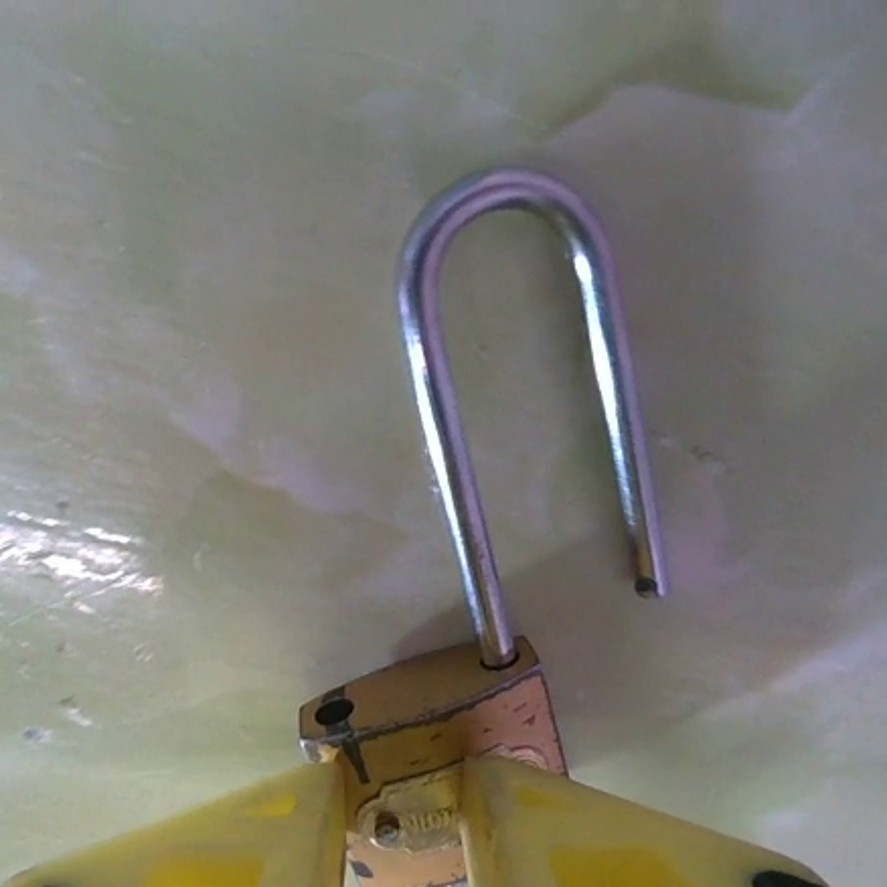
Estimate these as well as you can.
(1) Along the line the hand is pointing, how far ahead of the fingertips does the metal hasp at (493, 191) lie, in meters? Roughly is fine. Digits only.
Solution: 0.02
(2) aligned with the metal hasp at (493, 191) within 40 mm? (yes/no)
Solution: No.
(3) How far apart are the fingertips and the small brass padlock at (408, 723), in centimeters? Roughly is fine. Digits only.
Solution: 1
